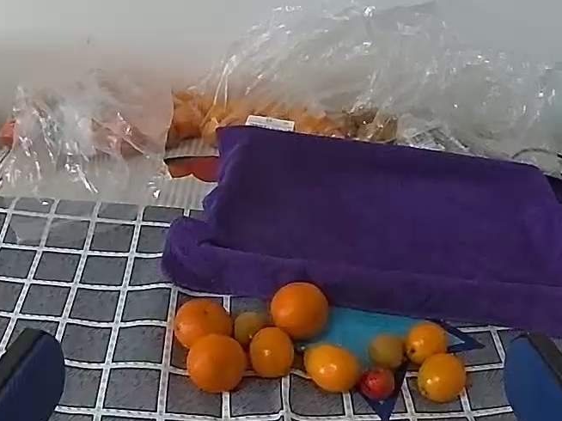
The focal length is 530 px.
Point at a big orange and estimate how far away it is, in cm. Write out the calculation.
Pixel: (200, 317)
Edges: (173, 328), (227, 313)
Size in the image = sqrt((227 - 173)^2 + (328 - 313)^2) = 56 px
Physical size ≈ 3.9 cm
Distance = focal length * physical size / size in the image = 530 * 3.9 / 56 = 36.9 cm
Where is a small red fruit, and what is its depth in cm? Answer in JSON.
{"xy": [377, 383], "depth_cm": 33.1}
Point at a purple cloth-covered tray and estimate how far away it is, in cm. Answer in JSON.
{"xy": [391, 228], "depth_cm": 49.4}
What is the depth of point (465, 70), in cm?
60.1
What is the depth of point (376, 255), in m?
0.460
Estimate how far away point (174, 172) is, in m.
0.566
